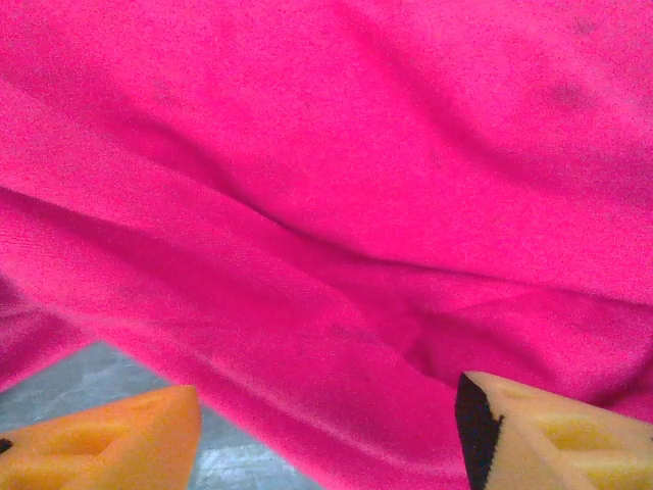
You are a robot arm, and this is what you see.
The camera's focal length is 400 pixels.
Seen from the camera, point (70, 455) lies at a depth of 62 millimeters.
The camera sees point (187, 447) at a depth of 81 millimeters.
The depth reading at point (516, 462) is 61 millimeters.
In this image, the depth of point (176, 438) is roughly 76 millimeters.
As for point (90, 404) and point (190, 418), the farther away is point (90, 404).
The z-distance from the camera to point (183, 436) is 79 millimeters.
